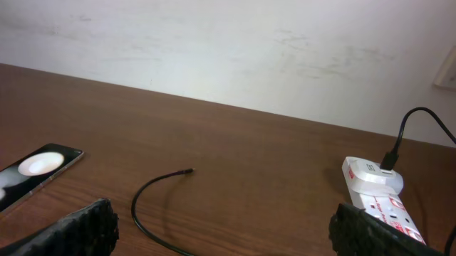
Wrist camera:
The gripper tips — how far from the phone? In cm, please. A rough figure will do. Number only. 37
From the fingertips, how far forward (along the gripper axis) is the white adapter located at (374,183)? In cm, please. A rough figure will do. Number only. 19
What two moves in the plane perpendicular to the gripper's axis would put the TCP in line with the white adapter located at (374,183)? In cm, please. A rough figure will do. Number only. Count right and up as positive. [21, -14]
